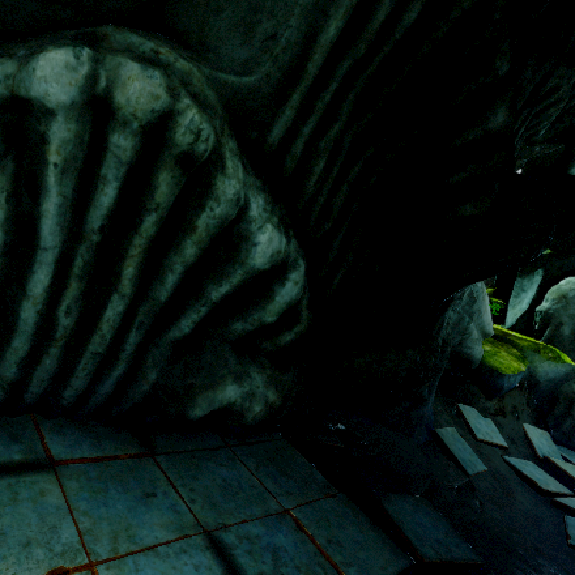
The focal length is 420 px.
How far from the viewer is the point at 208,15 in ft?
8.23

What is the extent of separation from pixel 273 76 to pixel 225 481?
2889 mm

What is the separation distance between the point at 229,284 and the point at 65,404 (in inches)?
59.3

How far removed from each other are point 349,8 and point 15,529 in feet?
10.9

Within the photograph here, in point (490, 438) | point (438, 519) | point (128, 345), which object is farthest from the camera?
point (490, 438)

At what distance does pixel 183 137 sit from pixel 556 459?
29.4ft

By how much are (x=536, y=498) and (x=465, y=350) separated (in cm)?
254

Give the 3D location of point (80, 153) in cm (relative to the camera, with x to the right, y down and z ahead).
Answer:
(-104, -66, 202)

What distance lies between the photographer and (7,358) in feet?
7.61

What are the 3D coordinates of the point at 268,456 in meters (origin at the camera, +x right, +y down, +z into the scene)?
(-0.20, 1.63, 3.88)

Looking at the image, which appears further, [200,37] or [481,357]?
[481,357]

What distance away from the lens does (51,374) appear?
100.0 inches

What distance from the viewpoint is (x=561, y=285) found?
1066cm

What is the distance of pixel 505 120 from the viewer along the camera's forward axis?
124 inches

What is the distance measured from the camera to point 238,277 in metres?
2.49

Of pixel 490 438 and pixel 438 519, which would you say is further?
pixel 490 438

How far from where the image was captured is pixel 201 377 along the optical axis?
2.65 m

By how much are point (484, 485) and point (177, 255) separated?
5953 mm

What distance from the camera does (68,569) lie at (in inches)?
76.2

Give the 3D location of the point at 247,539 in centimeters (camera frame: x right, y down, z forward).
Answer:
(-29, 175, 274)

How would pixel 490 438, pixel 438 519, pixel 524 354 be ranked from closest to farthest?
pixel 438 519, pixel 490 438, pixel 524 354

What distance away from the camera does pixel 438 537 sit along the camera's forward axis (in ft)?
12.6

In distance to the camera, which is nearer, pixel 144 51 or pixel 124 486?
pixel 144 51
